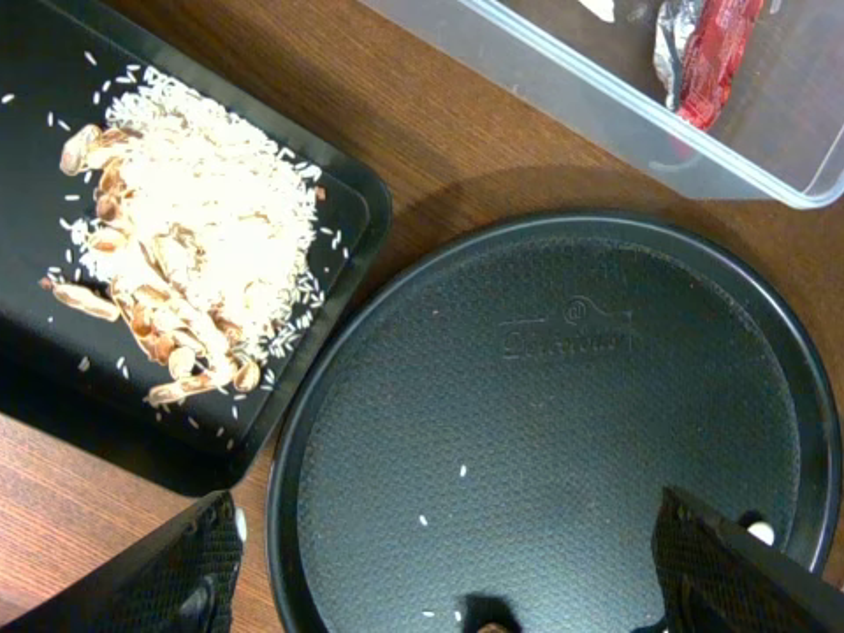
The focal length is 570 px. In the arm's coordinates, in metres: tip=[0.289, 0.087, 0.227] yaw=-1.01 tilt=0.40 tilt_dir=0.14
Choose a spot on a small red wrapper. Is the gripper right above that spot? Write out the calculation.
Small red wrapper: pixel (718, 43)
Where the gripper would land: (379, 337)
Error right in the picture ≈ 0.183 m
Error up in the picture ≈ 0.166 m
Picture right, in the arm's axes = (cos(yaw), sin(yaw)) = (cos(-1.01), sin(-1.01)) = (0.532, -0.847)
Picture up, in the arm's axes = (-sin(yaw), cos(yaw)) = (0.847, 0.532)
Move = error right × picture right + error up × picture up = 0.183 × (0.532, -0.847) + 0.166 × (0.847, 0.532) = (0.238, -0.067) m
Goal = tip + move = (0.289, 0.087) + (0.238, -0.067) = (0.527, 0.020) m
Distance to move = √(0.238² + (-0.067)²) = 0.247 m
Lined up (within 0.02 m)? 0.247 ≥ 0.02, so no
